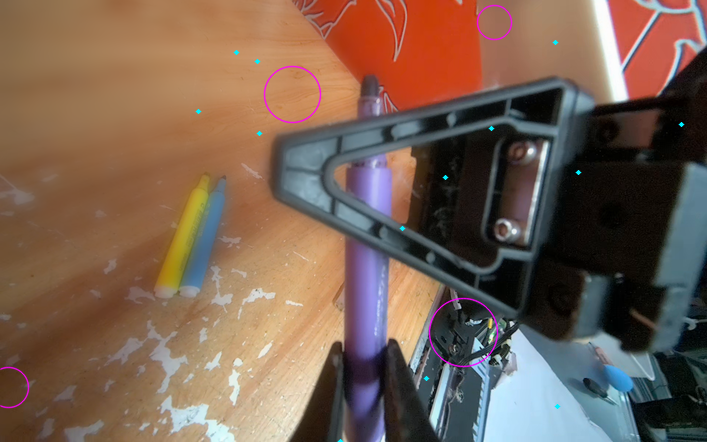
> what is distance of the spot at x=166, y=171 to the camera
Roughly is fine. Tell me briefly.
The depth is 25 cm.
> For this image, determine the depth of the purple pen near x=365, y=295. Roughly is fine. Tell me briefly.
8 cm, roughly.
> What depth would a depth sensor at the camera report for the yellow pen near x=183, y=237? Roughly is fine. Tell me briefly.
About 22 cm from the camera.
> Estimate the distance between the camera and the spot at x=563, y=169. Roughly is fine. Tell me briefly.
Maybe 7 cm.
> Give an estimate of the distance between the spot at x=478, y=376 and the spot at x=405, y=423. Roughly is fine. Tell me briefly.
Best guess: 38 cm.
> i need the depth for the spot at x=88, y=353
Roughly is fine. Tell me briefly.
I'd say 17 cm.
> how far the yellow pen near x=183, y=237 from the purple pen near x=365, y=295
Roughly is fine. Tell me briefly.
Best guess: 21 cm.
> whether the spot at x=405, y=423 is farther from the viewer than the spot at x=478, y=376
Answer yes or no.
No.
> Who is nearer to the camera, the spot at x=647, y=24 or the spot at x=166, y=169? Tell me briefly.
The spot at x=166, y=169 is closer.
